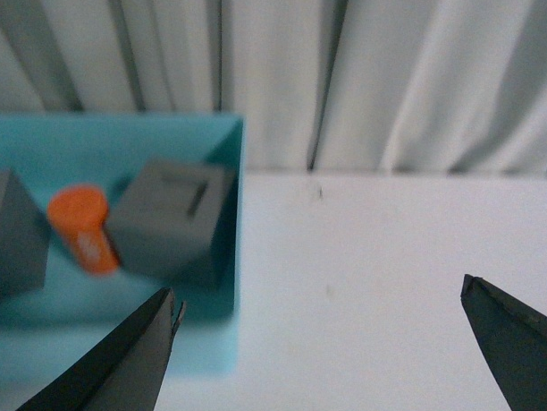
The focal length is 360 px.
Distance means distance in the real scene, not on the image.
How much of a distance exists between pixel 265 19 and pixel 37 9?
0.697 ft

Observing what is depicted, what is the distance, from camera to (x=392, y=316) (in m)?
0.335

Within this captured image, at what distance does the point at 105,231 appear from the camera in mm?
310

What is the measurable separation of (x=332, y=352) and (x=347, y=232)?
0.142 m

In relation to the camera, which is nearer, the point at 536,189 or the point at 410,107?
the point at 410,107

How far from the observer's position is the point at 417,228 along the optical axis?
16.27 inches

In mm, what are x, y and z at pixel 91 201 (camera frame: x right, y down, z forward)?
(-157, -3, 307)

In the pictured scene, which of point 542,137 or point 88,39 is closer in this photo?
point 88,39

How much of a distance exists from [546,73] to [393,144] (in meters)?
0.170

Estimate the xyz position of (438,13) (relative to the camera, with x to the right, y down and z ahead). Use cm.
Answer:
(14.6, -17.0, 31.4)

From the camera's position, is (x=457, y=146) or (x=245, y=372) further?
(x=457, y=146)

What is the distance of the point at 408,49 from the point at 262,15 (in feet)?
0.466

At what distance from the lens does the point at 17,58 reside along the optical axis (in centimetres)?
35.9

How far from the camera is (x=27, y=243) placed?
1.068 feet

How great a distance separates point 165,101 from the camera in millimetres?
382

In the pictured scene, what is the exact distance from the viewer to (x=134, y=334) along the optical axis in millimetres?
78

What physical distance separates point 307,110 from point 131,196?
213mm

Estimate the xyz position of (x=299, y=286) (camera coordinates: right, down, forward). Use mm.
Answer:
(26, 81, 355)

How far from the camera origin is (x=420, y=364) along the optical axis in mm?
304

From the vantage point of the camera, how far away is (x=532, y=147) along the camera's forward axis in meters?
0.457

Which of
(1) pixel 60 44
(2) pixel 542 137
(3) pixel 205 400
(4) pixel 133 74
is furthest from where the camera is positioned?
(2) pixel 542 137

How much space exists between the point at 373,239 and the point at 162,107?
0.275 meters

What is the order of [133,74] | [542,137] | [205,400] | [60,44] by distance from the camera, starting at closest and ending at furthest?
[205,400] < [60,44] < [133,74] < [542,137]
